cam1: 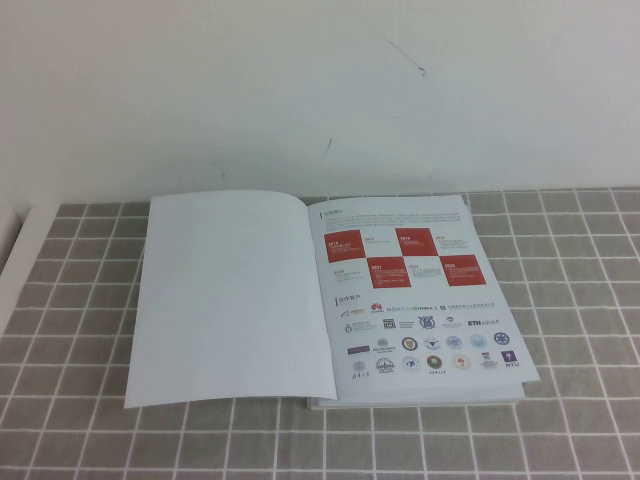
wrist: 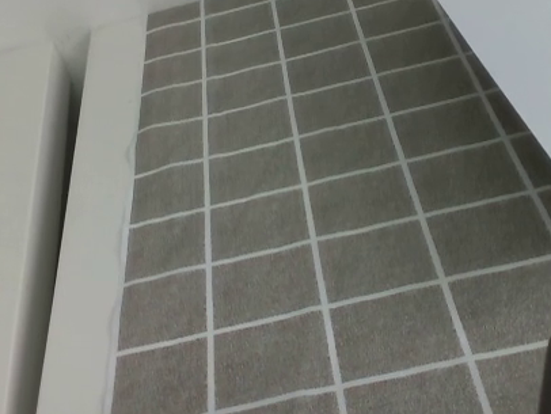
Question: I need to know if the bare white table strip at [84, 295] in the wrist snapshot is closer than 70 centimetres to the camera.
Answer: Yes.

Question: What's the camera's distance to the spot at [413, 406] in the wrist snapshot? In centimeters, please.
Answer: Depth: 27.7 centimetres.

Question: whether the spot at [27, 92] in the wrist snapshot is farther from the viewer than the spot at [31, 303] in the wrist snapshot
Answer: Yes.

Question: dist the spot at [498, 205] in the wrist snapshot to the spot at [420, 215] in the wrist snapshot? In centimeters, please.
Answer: About 3.2 centimetres, straight-line.

